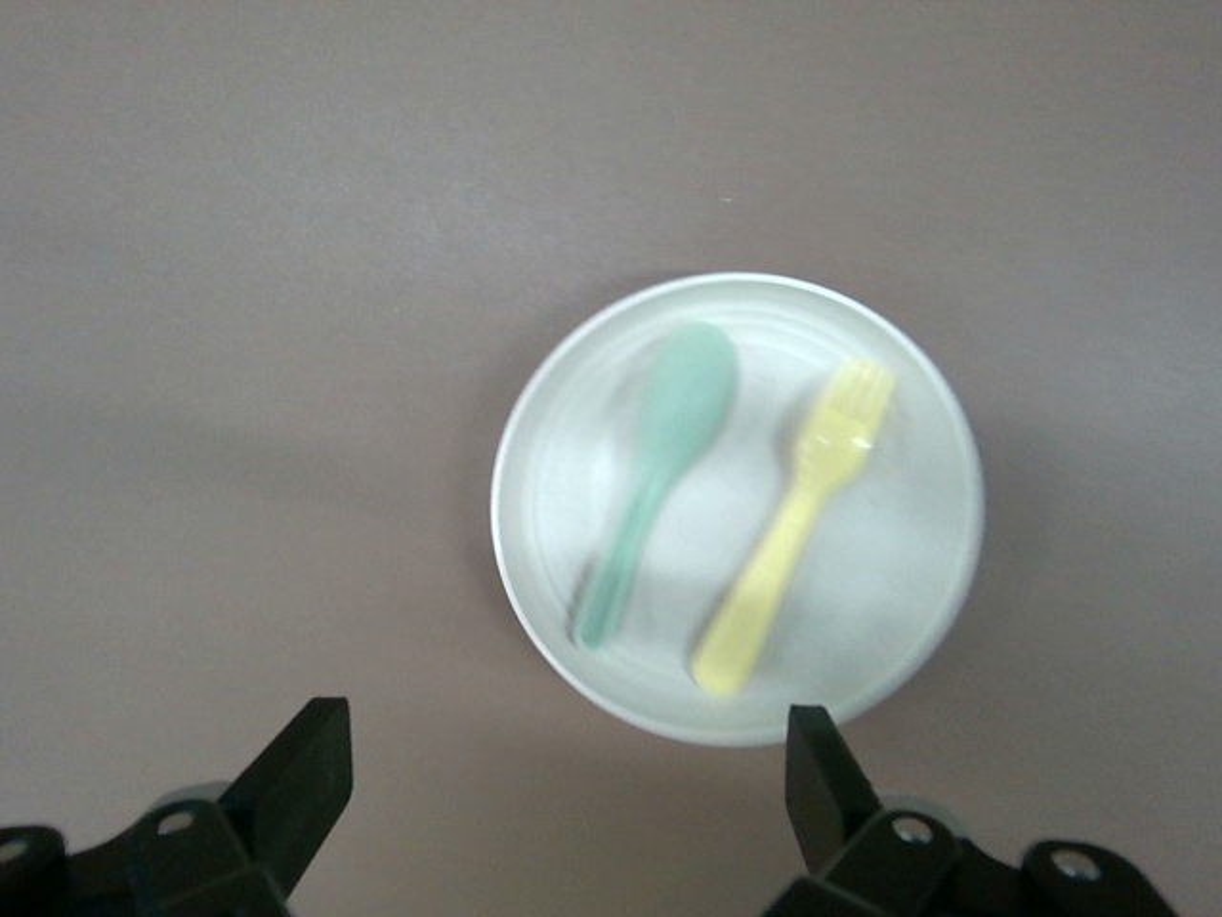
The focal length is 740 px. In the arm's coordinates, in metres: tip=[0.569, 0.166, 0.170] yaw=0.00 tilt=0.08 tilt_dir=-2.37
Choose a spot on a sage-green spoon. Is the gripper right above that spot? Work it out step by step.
Sage-green spoon: pixel (694, 373)
Going straight down, the gripper lands at: (616, 550)
Gap right in the picture: about 0.035 m
Gap up in the picture: about 0.079 m
Picture right, in the arm's axes = (cos(yaw), sin(yaw)) = (cos(0.00), sin(0.00)) = (1.000, 0.000)
Picture up, in the arm's axes = (-sin(yaw), cos(yaw)) = (0.000, 1.000)
Move = gap right * picture right + gap up * picture up = 0.035 * (1.000, 0.000) + 0.079 * (0.000, 1.000) = (0.035, 0.079) m
Target = tip + move = (0.569, 0.166) + (0.035, 0.079) = (0.604, 0.245) m
Distance to move = sqrt(0.035^2 + 0.079^2) = 0.086 m
Lined up (within 0.02 m)? 0.086 >= 0.02, so no
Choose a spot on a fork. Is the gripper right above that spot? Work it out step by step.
Fork: pixel (837, 434)
Going straight down, the gripper lands at: (616, 550)
Gap right in the picture: about 0.096 m
Gap up in the picture: about 0.052 m
Picture right, in the arm's axes = (cos(yaw), sin(yaw)) = (cos(0.00), sin(0.00)) = (1.000, 0.000)
Picture up, in the arm's axes = (-sin(yaw), cos(yaw)) = (0.000, 1.000)
Move = gap right * picture right + gap up * picture up = 0.096 * (1.000, 0.000) + 0.052 * (0.000, 1.000) = (0.096, 0.052) m
Target = tip + move = (0.569, 0.166) + (0.096, 0.052) = (0.665, 0.218) m
Distance to move = sqrt(0.096^2 + 0.052^2) = 0.109 m
Lined up (within 0.02 m)? 0.109 >= 0.02, so no
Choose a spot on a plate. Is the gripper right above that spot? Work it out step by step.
Plate: pixel (875, 593)
Going straight down, the gripper lands at: (616, 550)
Gap right in the picture: about 0.116 m
Gap up in the picture: about -0.020 m
Picture right, in the arm's axes = (cos(yaw), sin(yaw)) = (cos(0.00), sin(0.00)) = (1.000, 0.000)
Picture up, in the arm's axes = (-sin(yaw), cos(yaw)) = (0.000, 1.000)
Move = gap right * picture right + gap up * picture up = 0.116 * (1.000, 0.000) + (-0.020) * (0.000, 1.000) = (0.116, -0.020) m
Target = tip + move = (0.569, 0.166) + (0.116, -0.020) = (0.685, 0.146) m
Distance to move = sqrt(0.116^2 + (-0.020)^2) = 0.118 m
Lined up (within 0.02 m)? 0.118 >= 0.02, so no
